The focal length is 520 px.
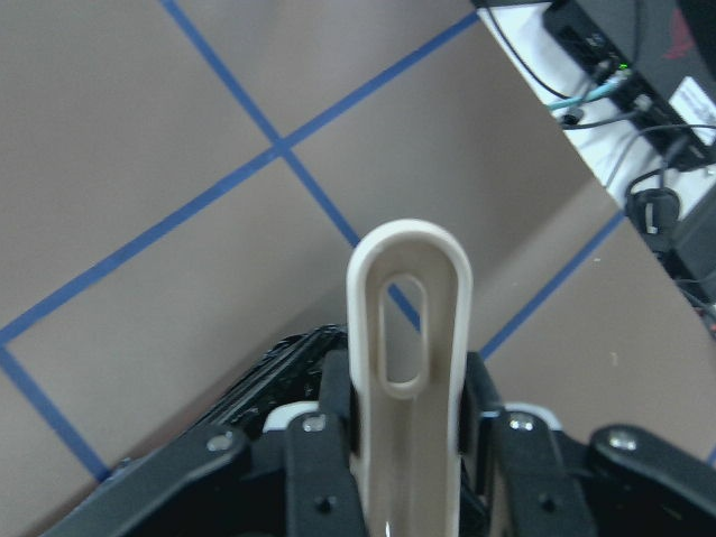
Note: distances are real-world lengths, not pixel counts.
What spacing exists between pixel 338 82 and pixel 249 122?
84 millimetres

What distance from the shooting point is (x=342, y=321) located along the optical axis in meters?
0.40

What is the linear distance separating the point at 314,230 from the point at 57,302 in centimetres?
18.2

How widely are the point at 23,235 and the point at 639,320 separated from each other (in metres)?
0.50

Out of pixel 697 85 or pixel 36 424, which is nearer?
pixel 36 424

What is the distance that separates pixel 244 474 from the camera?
102 millimetres

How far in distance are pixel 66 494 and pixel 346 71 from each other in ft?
1.21

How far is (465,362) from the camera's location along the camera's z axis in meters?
0.14

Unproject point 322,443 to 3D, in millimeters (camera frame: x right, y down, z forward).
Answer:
(-7, 34, 101)

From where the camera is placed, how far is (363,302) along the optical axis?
0.465 feet

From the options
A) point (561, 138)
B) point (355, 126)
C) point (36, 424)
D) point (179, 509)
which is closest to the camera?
point (179, 509)

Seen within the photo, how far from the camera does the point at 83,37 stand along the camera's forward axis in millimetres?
378

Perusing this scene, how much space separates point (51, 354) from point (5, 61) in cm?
20.7

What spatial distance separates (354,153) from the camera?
0.42 metres

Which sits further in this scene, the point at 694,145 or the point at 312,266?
the point at 694,145

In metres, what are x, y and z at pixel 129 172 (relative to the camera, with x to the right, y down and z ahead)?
(-0.162, -0.069, 0.370)

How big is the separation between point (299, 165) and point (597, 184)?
28.3 cm

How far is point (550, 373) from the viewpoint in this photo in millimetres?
436

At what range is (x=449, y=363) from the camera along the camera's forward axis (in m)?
0.14

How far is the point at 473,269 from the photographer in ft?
1.43

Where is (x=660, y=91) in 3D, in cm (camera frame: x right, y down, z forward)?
(33.4, -19.6, 56.7)

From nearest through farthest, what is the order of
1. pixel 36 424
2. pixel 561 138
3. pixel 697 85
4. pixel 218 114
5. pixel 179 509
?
1. pixel 179 509
2. pixel 36 424
3. pixel 218 114
4. pixel 561 138
5. pixel 697 85
